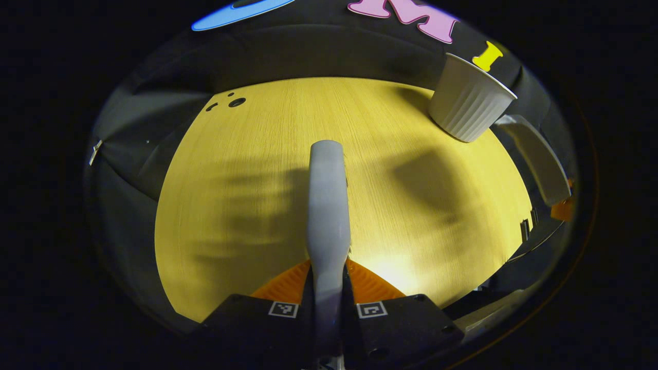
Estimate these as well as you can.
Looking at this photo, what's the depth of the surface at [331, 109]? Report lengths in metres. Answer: ~0.333 metres.
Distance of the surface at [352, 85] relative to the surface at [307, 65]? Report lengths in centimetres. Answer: ~15.2 centimetres.
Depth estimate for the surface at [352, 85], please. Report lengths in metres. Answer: ~0.397 metres.
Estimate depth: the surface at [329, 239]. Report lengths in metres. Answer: ~0.114 metres.
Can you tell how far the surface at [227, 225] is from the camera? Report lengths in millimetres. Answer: ~208 millimetres.
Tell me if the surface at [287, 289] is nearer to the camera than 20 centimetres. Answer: Yes.
